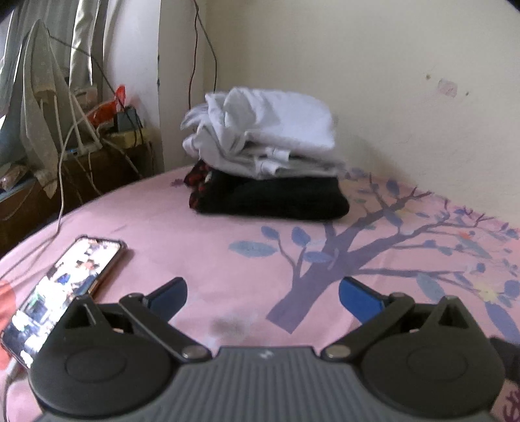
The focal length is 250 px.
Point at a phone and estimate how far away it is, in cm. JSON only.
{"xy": [78, 273], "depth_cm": 18.3}
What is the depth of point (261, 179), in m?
0.30
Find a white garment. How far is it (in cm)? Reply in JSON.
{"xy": [257, 134], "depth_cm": 29.0}
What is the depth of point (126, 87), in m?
0.57
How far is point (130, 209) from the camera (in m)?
0.31
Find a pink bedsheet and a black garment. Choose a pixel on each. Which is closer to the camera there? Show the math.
Pink bedsheet: at (262, 280), depth ≈ 20.9 cm
Black garment: at (295, 198), depth ≈ 28.5 cm
Compare the depths: 20.9 < 28.5
Closer: pink bedsheet
